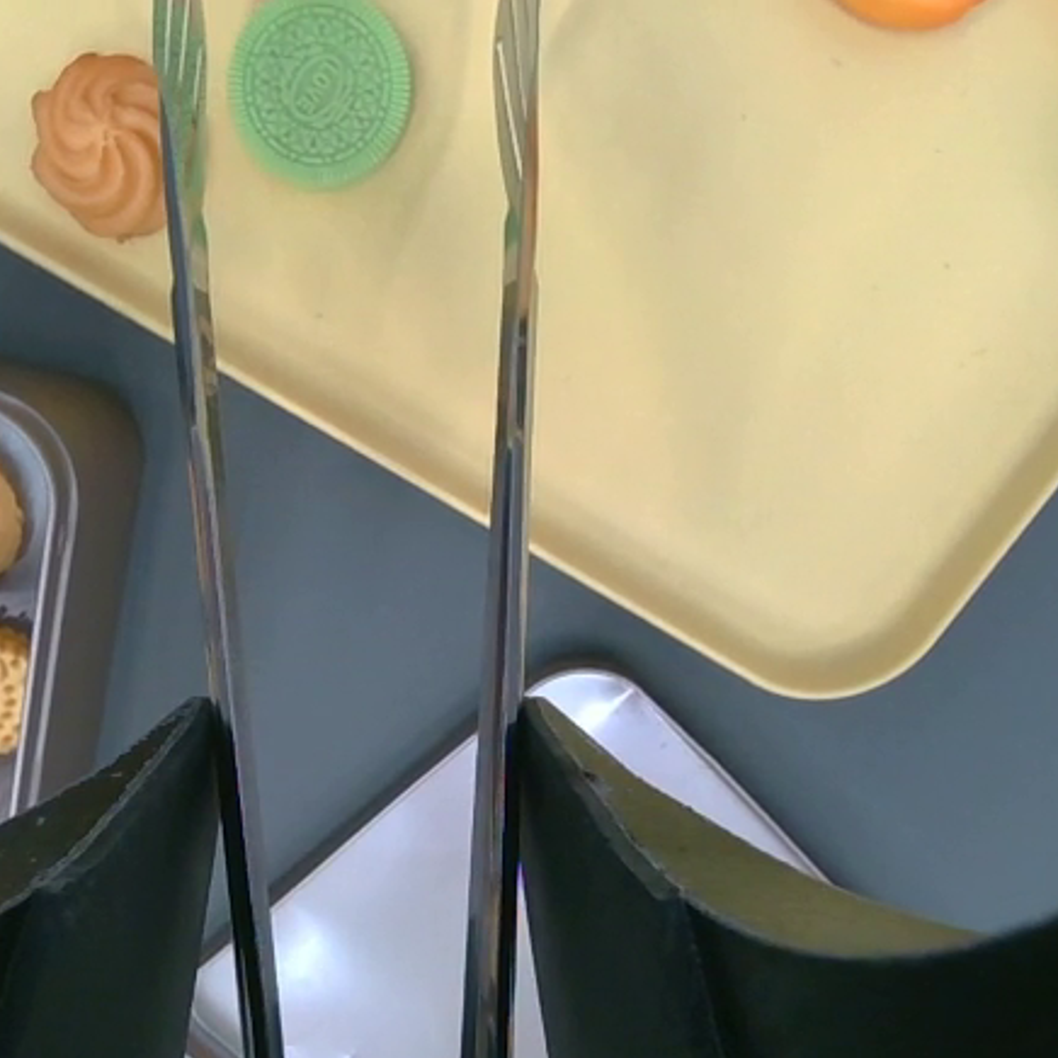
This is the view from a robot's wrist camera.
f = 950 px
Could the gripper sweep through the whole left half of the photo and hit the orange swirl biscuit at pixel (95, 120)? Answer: yes
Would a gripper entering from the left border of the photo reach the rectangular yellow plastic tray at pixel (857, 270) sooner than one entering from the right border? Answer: no
